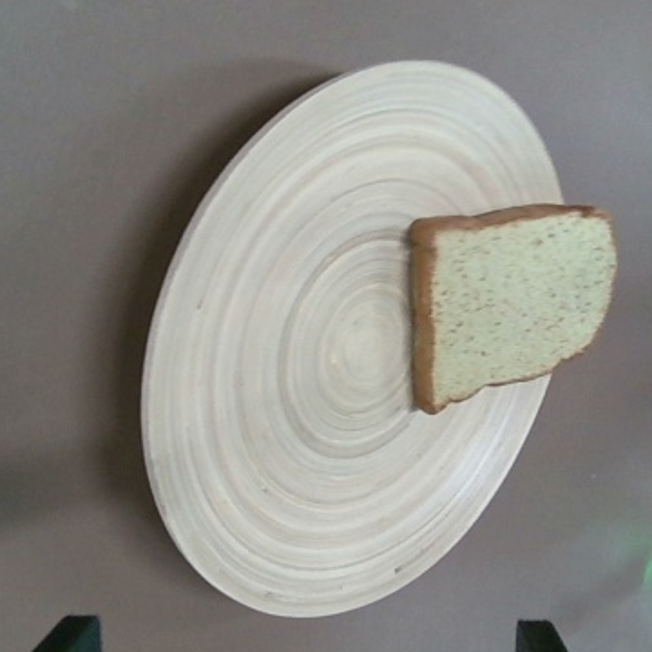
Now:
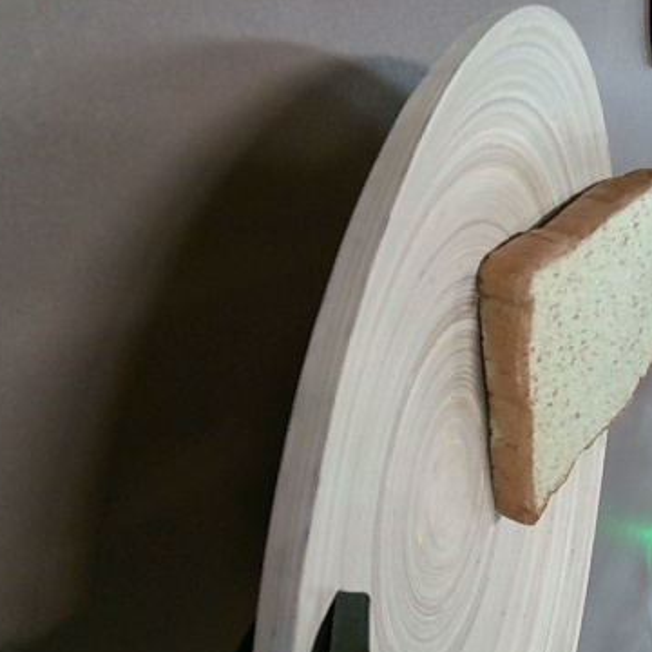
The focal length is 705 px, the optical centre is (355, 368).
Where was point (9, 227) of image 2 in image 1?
[163, 117]
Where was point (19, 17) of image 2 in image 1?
[183, 35]
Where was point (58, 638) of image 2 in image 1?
[145, 307]
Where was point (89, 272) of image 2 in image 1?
[192, 146]
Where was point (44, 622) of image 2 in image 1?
[141, 295]
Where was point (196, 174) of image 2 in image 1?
[253, 115]
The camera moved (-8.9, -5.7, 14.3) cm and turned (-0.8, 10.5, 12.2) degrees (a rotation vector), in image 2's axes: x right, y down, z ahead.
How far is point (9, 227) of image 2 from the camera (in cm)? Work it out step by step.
Same point in image 1: (163, 117)
Lens distortion: small
Without the rotation = (163, 117) rotated by (0.8, -10.5, -12.2) degrees = (-41, 150)
Parallax in y = 150 - 227 = -77 px
Pixels from centre = 150 - 368 = -218 px
Depth = (focal length * move down - pixels from centre * move ahead) / parallax = (705 * (-5.7) - (-218) * 14.3) / (-77) = (-4018.5 - (-3117.4)) / (-77) = -901.1 / (-77) = 11.7 cm
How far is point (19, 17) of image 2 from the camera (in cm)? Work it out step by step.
Same point in image 1: (183, 35)
Lens distortion: small
Without the rotation = (183, 35) rotated by (0.8, -10.5, -12.2) degrees = (-38, 59)
Parallax in x = -38 - 19 = -57 px
Pixels from centre = -38 - 355 = -393 px
Depth = (focal length * move right - pixels from centre * move ahead) / parallax = (705 * (-8.9) - (-393) * 14.3) / (-57) = (-6274.5 - (-5619.9)) / (-57) = -654.6 / (-57) = 11.5 cm
